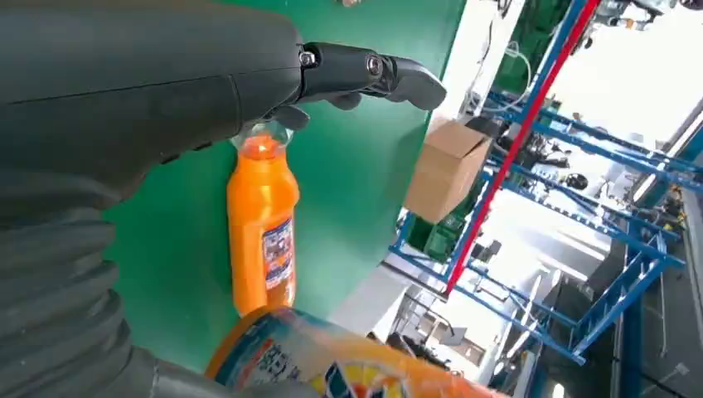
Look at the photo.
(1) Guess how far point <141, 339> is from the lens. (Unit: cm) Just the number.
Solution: 38.6
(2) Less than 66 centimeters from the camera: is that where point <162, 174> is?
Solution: yes
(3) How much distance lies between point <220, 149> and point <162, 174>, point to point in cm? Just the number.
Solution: 6.6
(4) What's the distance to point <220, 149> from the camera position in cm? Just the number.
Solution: 37.0
